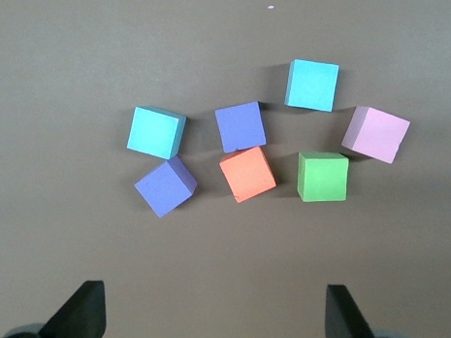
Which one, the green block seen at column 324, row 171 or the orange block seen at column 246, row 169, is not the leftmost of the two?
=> The green block
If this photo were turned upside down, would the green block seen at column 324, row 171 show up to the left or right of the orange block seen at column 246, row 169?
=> Left
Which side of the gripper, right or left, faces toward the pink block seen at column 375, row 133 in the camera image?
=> Right
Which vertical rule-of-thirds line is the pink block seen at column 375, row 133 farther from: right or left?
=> Left
